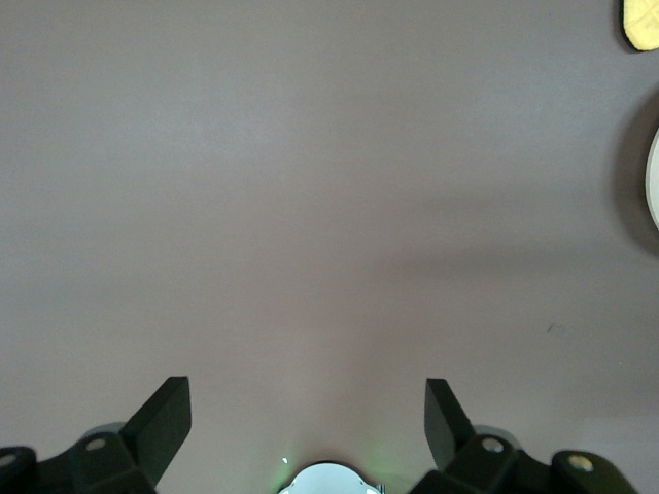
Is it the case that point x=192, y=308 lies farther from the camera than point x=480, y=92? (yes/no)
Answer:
yes
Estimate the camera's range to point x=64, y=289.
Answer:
about 657mm
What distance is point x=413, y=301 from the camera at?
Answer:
about 645mm
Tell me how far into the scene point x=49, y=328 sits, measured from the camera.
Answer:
about 674mm
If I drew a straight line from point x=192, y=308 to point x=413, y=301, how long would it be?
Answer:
about 363mm
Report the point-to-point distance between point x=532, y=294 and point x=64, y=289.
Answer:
about 768mm
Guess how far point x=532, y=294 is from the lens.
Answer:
about 638mm
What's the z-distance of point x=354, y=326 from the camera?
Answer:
about 658mm
